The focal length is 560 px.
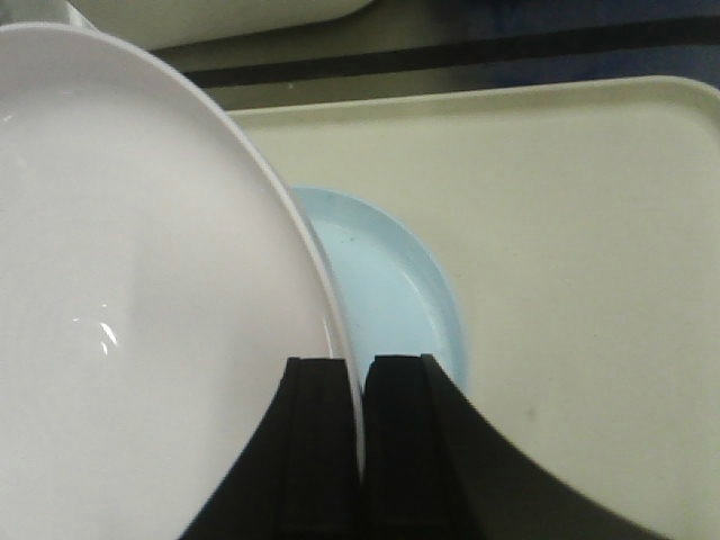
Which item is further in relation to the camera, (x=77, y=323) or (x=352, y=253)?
(x=352, y=253)

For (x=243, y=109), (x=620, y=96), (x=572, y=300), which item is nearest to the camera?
(x=572, y=300)

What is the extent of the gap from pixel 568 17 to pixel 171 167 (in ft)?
0.725

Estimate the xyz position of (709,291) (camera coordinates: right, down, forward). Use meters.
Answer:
(0.124, 0.014, 0.198)

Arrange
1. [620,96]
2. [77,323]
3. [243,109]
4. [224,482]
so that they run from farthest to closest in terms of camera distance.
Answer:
[243,109]
[620,96]
[77,323]
[224,482]

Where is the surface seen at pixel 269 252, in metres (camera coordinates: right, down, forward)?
(-0.022, 0.000, 0.140)

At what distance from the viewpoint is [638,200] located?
221 millimetres

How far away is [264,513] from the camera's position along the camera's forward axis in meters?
0.069

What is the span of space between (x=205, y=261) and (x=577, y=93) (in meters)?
0.183

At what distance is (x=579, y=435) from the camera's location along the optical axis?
0.630ft

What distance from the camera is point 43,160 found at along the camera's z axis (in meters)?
0.160

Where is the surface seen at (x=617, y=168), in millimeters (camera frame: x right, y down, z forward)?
(106, -34, 230)

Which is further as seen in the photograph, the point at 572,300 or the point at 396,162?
the point at 396,162

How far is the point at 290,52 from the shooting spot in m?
0.349

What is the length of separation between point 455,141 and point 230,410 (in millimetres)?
170

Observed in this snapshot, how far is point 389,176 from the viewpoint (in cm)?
27.1

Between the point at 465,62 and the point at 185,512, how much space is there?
0.241 m

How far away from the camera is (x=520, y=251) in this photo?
0.230 metres

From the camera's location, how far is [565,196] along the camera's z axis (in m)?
0.233

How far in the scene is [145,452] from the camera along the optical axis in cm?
15.6

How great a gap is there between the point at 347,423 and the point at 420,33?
27.1 cm

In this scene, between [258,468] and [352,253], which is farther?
[352,253]

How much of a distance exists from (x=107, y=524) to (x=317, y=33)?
28.9cm
